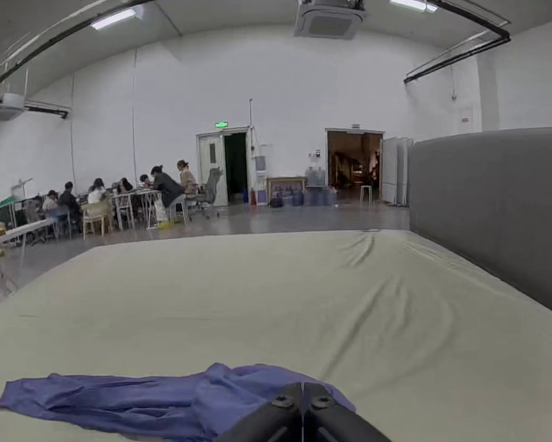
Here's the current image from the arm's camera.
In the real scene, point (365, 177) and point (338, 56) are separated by 3.719 m, point to point.
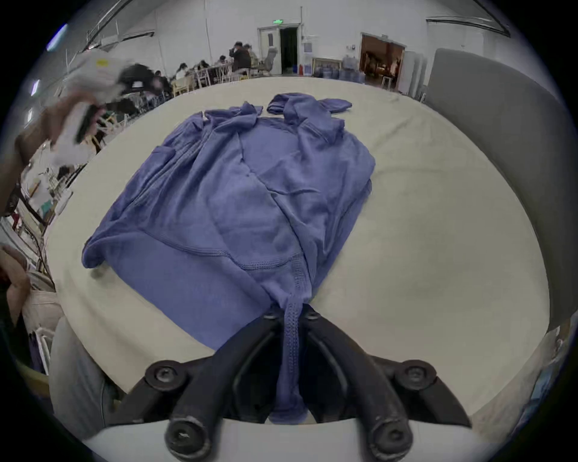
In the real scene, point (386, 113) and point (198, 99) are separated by 0.822 m, point to point.
